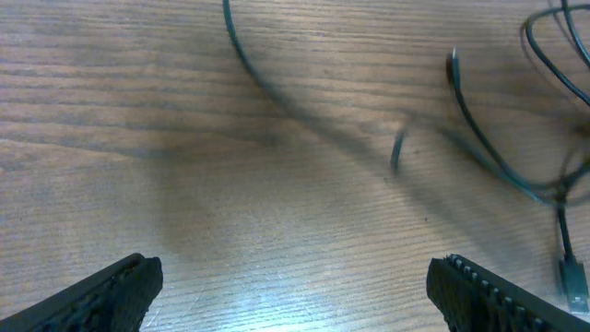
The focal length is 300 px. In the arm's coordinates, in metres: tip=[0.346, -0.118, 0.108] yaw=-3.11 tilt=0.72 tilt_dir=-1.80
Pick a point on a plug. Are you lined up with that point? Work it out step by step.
Plug: pixel (574, 282)
Where the gripper would land, going straight down: (257, 253)
Offset right in the image ≈ 0.264 m
Offset up in the image ≈ -0.024 m
Image right, in the arm's axes = (cos(yaw), sin(yaw)) = (cos(-3.11), sin(-3.11)) = (-1.000, -0.032)
Image up, in the arm's axes = (-sin(yaw), cos(yaw)) = (0.032, -1.000)
Move = offset right × image right + offset up × image up = 0.264 × (-1.000, -0.032) + (-0.024) × (0.032, -1.000) = (-0.265, 0.016) m
New position = tip + move = (0.346, -0.118) + (-0.265, 0.016) = (0.081, -0.102) m
Distance to move = √((-0.265)² + 0.016²) = 0.265 m
Lined up (within 0.02 m)? 0.265 ≥ 0.02, so no
